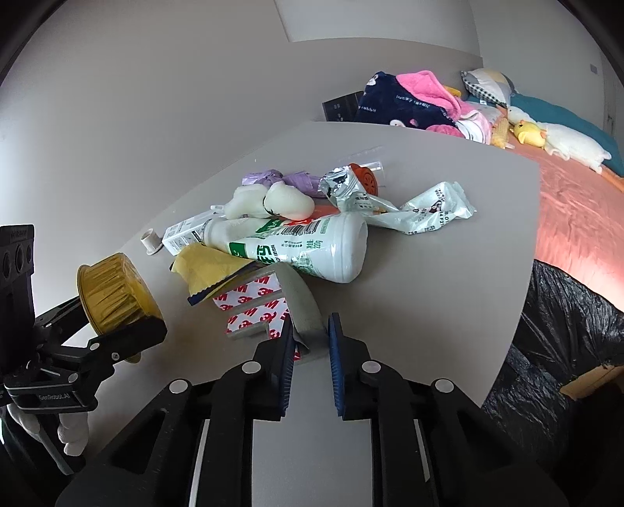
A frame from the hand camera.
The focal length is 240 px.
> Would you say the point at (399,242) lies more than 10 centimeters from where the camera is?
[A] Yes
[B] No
A
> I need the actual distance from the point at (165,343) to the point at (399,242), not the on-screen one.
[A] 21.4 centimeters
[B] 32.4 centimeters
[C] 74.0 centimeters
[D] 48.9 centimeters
A
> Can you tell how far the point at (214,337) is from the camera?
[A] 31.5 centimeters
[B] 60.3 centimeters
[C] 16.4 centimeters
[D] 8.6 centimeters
C
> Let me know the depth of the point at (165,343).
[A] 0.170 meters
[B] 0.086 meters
A
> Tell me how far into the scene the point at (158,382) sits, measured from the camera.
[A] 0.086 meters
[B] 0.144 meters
B
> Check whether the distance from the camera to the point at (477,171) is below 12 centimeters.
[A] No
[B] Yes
A
